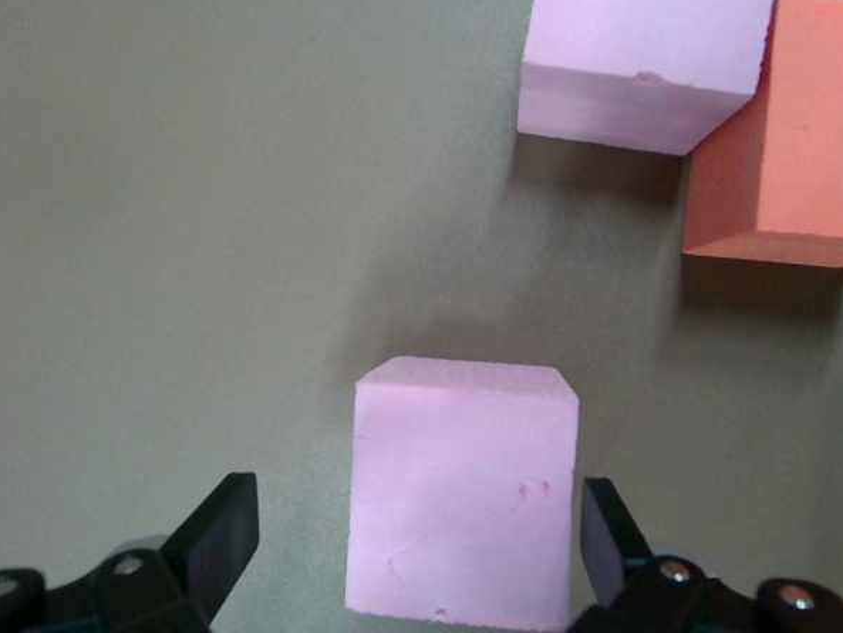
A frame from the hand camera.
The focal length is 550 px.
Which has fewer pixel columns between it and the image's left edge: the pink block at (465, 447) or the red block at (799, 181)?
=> the pink block
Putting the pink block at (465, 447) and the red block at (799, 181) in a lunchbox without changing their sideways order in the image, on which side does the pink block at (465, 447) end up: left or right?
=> left
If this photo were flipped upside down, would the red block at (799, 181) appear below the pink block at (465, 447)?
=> yes
